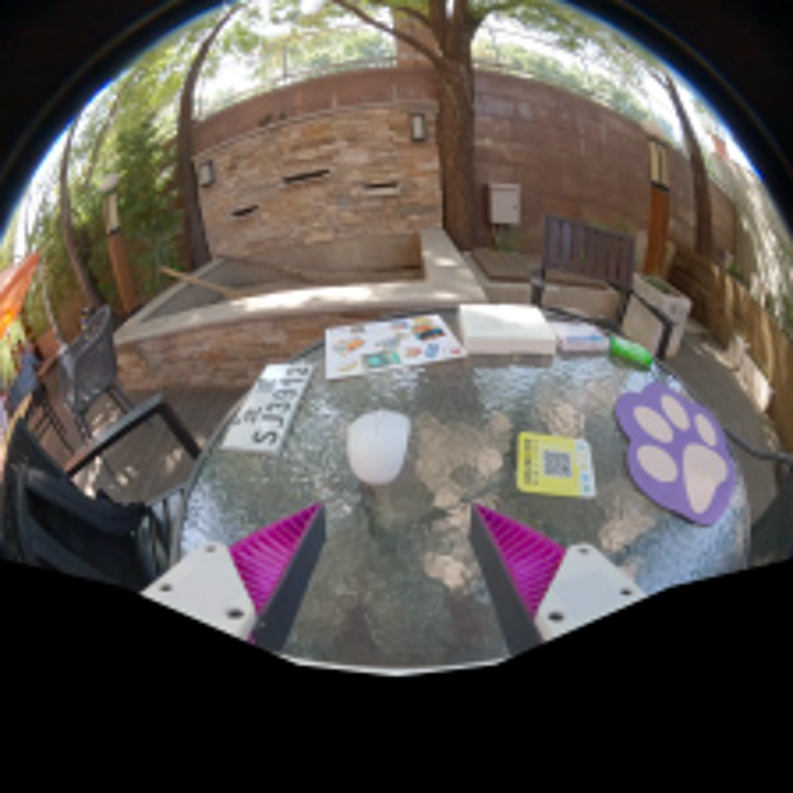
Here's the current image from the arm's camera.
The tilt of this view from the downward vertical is 50 deg.
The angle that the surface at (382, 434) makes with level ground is 2 deg.
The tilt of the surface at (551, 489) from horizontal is 0 deg.
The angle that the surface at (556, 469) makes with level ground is 0 deg.
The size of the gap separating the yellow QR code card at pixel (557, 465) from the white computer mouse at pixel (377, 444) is 4.6 inches.
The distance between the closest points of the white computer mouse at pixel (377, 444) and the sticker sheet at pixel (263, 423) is 3.4 inches.
